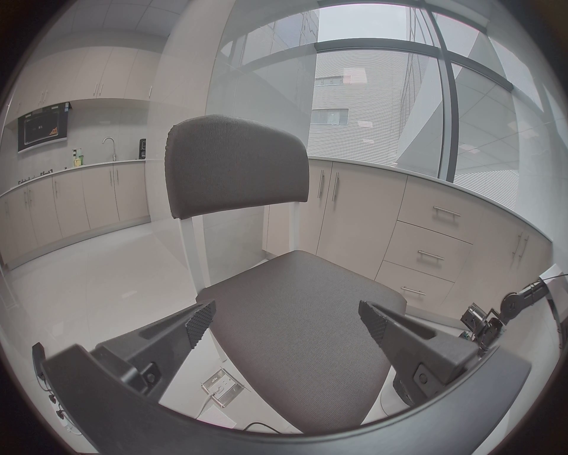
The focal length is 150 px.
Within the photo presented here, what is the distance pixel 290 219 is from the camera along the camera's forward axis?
20.43 inches

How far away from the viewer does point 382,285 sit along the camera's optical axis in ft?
1.161

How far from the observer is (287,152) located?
15.08 inches

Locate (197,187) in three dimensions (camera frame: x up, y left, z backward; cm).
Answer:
(7.1, 15.0, -23.7)

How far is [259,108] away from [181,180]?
2.504ft

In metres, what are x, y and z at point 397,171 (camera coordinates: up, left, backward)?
(0.265, -0.526, -0.586)

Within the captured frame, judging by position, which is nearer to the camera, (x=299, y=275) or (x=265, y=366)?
(x=265, y=366)

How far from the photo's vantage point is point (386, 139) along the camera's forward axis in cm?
91.0

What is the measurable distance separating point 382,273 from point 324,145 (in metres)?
1.071

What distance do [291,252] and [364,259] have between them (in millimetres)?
510

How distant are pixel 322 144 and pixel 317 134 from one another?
4.03 inches

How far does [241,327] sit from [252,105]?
0.923 meters

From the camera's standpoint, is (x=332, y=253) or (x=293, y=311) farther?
(x=332, y=253)

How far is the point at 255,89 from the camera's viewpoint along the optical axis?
2.078ft

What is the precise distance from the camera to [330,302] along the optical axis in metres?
0.294

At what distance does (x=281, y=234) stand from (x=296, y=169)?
2.111 feet

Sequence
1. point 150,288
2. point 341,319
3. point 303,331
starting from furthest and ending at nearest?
point 150,288 > point 341,319 > point 303,331

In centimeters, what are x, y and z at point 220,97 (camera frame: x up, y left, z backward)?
(56.9, 27.8, -50.7)

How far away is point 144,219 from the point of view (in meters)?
1.635

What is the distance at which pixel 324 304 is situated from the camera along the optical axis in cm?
28.9

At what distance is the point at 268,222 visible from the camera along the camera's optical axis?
105.6cm

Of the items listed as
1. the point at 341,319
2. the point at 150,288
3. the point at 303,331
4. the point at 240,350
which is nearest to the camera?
the point at 240,350
